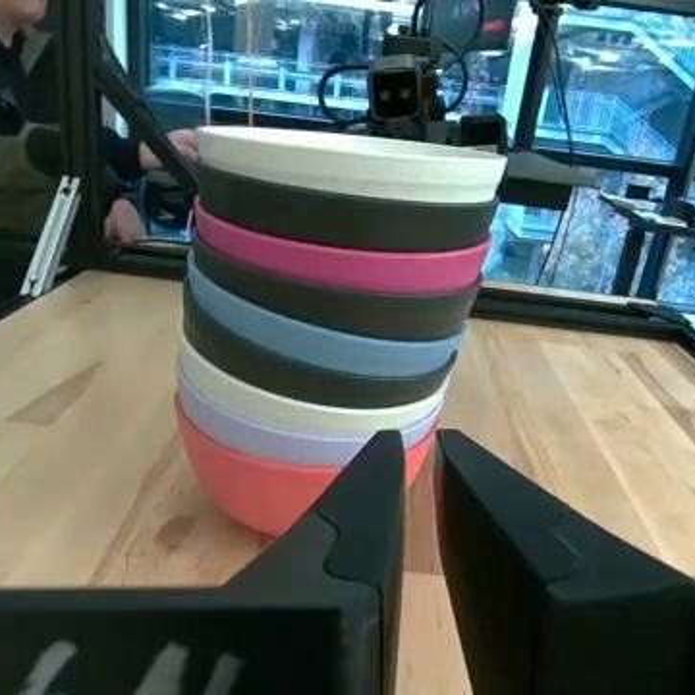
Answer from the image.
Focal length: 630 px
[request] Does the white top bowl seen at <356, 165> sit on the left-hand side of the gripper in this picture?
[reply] Yes
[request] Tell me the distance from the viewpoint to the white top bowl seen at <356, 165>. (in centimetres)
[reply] 24.2 cm
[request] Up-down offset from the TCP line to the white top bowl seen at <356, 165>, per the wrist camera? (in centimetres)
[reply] Up 3.7 cm
